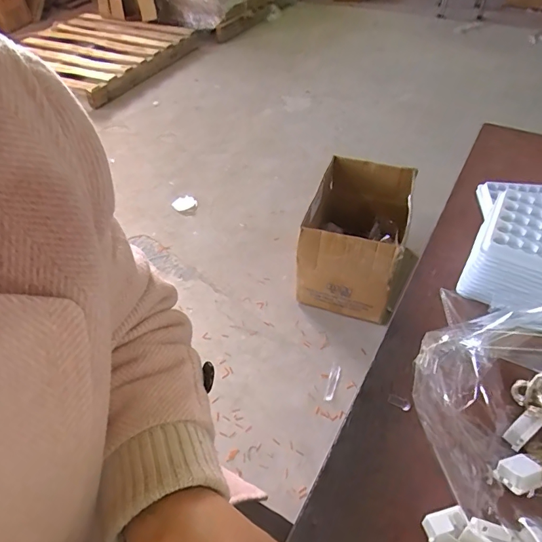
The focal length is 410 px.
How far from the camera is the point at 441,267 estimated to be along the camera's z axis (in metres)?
0.436

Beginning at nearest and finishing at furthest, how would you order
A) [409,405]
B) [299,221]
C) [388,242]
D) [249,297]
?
[409,405]
[388,242]
[249,297]
[299,221]

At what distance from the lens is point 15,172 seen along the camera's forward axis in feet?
0.657

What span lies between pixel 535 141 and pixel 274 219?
106.9 cm

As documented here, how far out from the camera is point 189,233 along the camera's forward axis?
154.0 centimetres

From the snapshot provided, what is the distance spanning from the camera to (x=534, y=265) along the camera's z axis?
1.108ft

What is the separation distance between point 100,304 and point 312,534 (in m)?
0.205

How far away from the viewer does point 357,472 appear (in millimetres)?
303

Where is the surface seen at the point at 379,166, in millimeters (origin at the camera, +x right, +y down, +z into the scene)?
(340, -328, 1276)

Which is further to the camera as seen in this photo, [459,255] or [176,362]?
[459,255]

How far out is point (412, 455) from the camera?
30.4 centimetres

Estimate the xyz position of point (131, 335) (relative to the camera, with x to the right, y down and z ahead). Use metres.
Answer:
(-0.111, 0.052, 0.327)

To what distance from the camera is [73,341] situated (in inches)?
8.62

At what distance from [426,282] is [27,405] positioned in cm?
35.9

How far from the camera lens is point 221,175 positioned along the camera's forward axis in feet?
5.926

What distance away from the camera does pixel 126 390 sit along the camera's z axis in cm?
29.7

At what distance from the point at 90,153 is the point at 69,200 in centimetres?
3.6

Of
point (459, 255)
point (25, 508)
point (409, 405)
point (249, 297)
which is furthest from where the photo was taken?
point (249, 297)

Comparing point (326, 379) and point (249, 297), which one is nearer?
point (326, 379)

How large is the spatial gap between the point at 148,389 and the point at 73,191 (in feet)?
0.496

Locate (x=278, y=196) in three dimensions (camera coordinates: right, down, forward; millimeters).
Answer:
(31, -320, 1765)

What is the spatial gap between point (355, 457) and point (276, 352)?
874mm

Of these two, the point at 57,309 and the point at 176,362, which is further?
the point at 176,362
